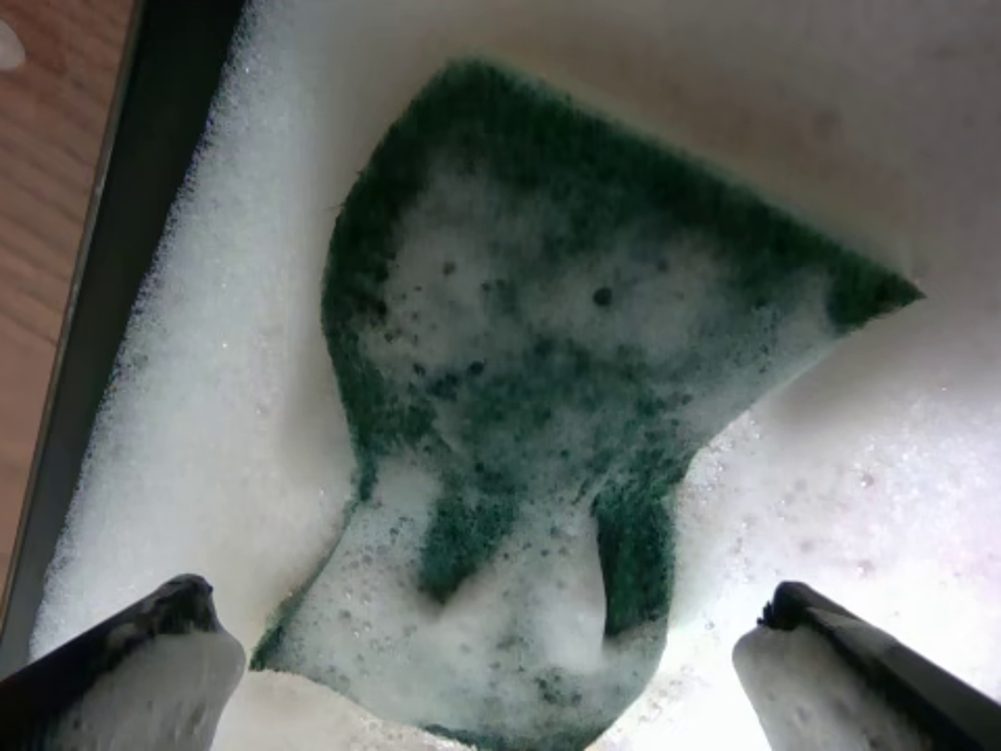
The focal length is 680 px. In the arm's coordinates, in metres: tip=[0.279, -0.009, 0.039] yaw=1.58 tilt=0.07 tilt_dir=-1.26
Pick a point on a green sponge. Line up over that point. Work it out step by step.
Green sponge: at (545, 357)
Going straight down, the gripper lands at: (495, 491)
Offset right in the image ≈ 0.007 m
Offset up in the image ≈ 0.027 m
Image right, in the arm's axes = (cos(yaw), sin(yaw)) = (cos(1.58), sin(1.58)) = (-0.009, 1.000)
Image up, in the arm's axes = (-sin(yaw), cos(yaw)) = (-1.000, -0.009)
Move = offset right × image right + offset up × image up = 0.007 × (-0.009, 1.000) + 0.027 × (-1.000, -0.009) = (-0.027, 0.007) m
New position = tip + move = (0.279, -0.009) + (-0.027, 0.007) = (0.252, -0.002) m
Distance to move = √((-0.027)² + 0.007²) = 0.028 m
Lined up before moving (within 0.02 m)? 0.028 ≥ 0.02, so no
